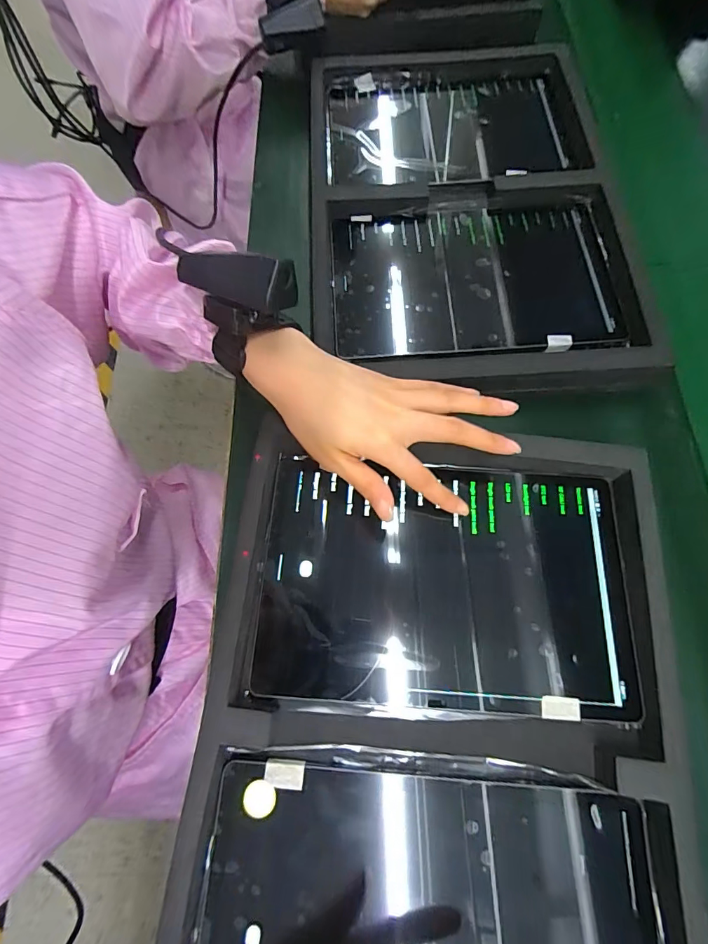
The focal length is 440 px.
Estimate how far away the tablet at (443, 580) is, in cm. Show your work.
Edges: (260, 580), (628, 605)
Real span ≈ 26.1 cm
Span in the image = √((628 − 260)² + (605 − 580)²) = 369 px
Distance = focal length × real span ÷ span in the image = 440 × 26.1 ÷ 369 = 31.1 cm
